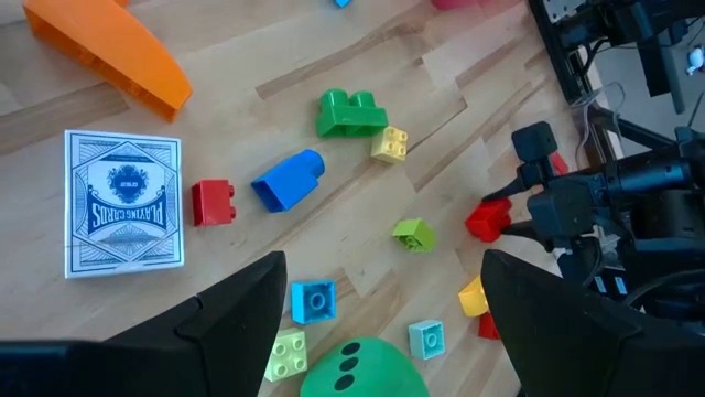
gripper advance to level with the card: 12.0 cm.
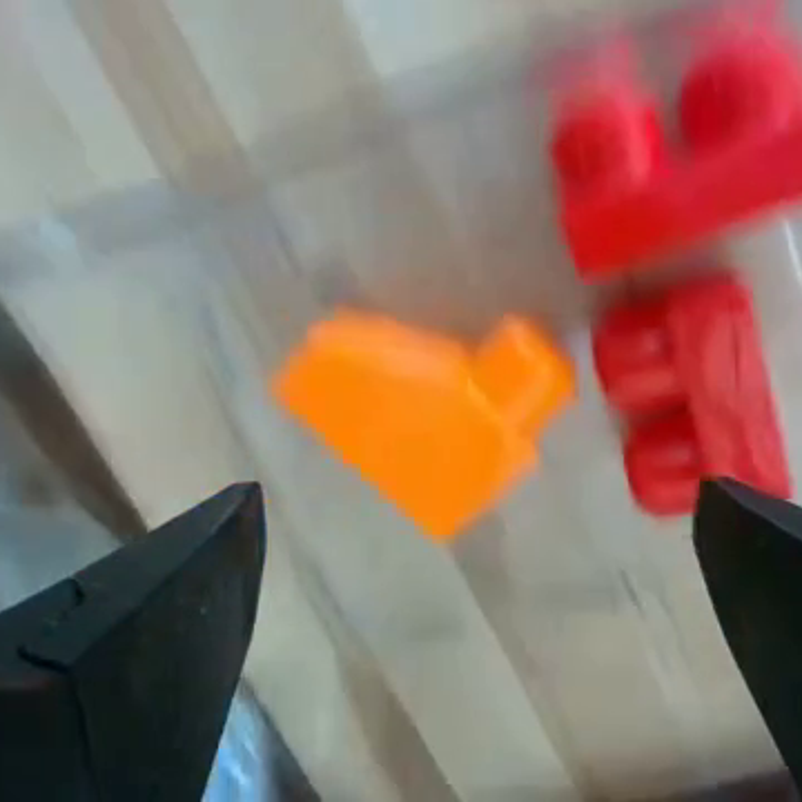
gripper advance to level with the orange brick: 7.6 cm.
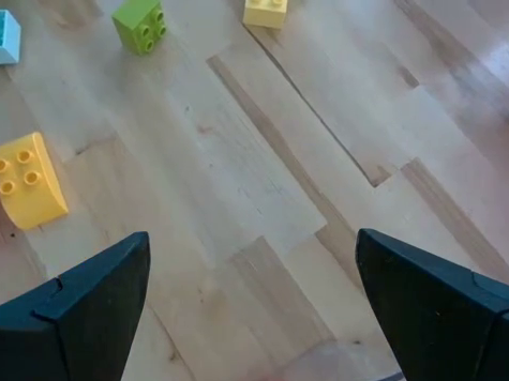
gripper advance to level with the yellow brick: 11.7 cm.
